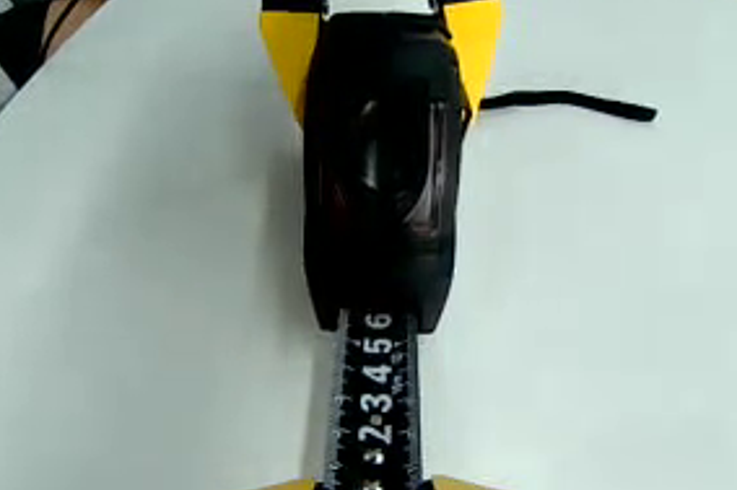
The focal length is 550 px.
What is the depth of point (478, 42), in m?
0.176
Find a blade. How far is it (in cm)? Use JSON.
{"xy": [374, 452], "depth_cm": 12.3}
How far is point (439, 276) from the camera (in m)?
0.157
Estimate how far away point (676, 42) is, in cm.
37.1
